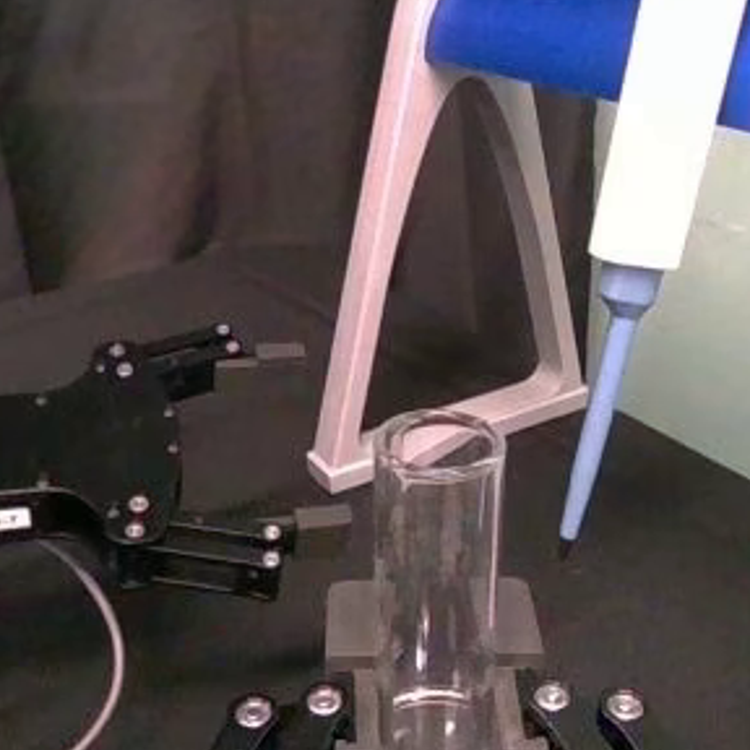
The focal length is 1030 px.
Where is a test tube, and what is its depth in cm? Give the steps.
Position in the image: (436, 454)
Edge pixels: (378, 614), (493, 614)
Apparent span = 493 - 378 = 115 px
Real span ≈ 1.6 cm
Depth = focal length * real span / apparent span = 1030 * 1.6 / 115 = 14.3 cm
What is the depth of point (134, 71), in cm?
75.4
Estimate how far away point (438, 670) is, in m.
0.14
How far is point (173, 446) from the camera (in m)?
0.34
